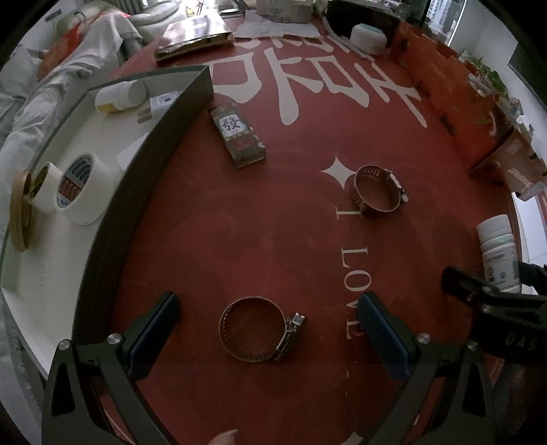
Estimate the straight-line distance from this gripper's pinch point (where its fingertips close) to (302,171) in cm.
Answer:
8.1

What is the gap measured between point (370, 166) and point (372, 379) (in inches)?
5.56

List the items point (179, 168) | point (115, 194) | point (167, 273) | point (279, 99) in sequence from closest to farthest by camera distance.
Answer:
point (115, 194) < point (167, 273) < point (179, 168) < point (279, 99)

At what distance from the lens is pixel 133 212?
115mm

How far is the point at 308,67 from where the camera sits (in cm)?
19.0

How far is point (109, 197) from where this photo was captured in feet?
0.420

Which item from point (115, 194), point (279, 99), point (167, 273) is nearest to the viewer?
point (115, 194)

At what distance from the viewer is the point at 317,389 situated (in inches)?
3.70

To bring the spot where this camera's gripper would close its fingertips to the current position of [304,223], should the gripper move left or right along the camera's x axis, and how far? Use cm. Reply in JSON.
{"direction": "right", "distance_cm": 2.2}

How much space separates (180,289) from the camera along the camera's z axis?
113 mm

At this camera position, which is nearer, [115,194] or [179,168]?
[115,194]

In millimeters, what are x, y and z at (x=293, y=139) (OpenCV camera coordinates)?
(19, -72, 148)

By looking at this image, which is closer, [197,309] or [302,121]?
[197,309]

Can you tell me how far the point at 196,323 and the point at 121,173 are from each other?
131mm

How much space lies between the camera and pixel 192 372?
9.7 centimetres

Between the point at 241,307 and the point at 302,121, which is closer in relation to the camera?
the point at 241,307

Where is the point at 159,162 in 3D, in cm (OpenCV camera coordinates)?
(-7.6, -5.0, 12.7)

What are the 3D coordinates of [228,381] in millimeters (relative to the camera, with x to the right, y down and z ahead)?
(-22, 83, 96)

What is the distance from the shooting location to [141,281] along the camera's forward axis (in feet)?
0.372

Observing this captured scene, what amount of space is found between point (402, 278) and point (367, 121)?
0.459ft

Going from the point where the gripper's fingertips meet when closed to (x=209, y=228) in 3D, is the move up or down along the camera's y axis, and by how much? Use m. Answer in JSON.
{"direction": "up", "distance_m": 0.038}

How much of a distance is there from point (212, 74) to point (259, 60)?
63 millimetres

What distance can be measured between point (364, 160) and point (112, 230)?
0.179m

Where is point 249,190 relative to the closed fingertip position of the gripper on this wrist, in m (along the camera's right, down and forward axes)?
(-0.012, -0.063, 0.003)

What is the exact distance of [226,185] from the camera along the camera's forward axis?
13.4 centimetres

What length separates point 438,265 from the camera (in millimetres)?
116

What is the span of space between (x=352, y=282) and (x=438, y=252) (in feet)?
0.264
